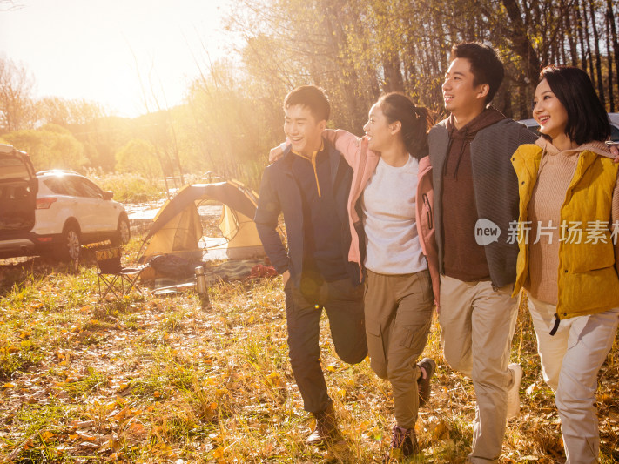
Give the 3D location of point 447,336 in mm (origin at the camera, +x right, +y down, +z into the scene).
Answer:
(827, 624, 2791)

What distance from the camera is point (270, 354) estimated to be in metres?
4.82

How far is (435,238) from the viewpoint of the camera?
8.77ft

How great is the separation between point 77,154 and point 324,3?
121 ft

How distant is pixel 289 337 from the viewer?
3.21 metres

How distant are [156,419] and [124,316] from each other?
315 cm

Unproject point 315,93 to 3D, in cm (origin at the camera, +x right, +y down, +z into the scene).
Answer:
(4, -92, 311)

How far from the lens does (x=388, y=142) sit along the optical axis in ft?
9.10

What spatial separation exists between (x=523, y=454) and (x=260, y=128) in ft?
73.7

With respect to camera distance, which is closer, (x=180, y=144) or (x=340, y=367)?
(x=340, y=367)

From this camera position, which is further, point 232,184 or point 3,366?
point 232,184

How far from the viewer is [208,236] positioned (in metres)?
12.6

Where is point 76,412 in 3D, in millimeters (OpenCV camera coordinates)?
(-1928, 1490, 3933)

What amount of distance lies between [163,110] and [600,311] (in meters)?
19.6

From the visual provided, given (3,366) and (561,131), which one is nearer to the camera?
(561,131)

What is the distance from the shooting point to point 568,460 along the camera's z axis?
2.25 m

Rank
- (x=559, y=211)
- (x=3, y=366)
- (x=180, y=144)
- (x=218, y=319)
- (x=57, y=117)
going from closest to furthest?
(x=559, y=211) → (x=3, y=366) → (x=218, y=319) → (x=180, y=144) → (x=57, y=117)

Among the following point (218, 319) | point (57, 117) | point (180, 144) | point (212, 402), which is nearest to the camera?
point (212, 402)

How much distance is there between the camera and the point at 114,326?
6311 millimetres

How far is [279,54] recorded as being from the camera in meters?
13.2

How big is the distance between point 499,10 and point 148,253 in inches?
336

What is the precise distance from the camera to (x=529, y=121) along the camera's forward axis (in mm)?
8641

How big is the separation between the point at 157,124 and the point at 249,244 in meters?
15.8
